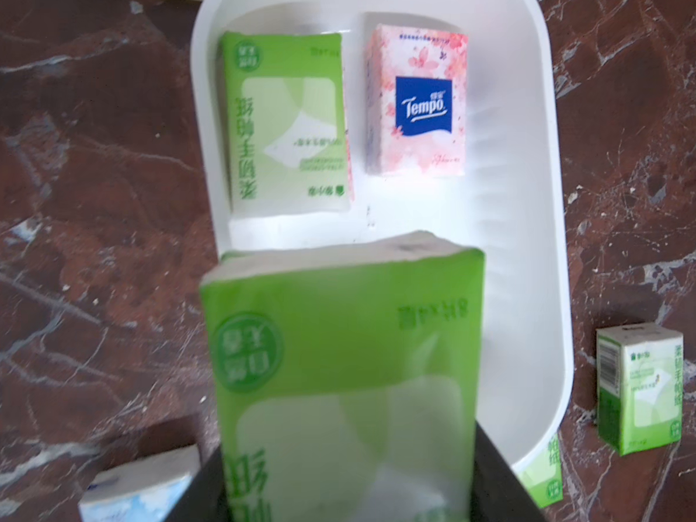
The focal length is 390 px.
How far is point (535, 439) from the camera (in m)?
0.202
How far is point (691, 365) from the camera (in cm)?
31.4
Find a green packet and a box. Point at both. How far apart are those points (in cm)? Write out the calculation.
Green packet: at (347, 329), depth ≈ 6.7 cm
Box: at (639, 349), depth ≈ 26.3 cm
Gap in the image plane ≈ 20.4 cm
Depth gap = 26.3 - 6.7 = 19.6 cm
Distance = √(gap in the image plane² + depth gap²) = √(20.4² + 19.6²) = 28.3 cm
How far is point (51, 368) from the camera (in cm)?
20.4
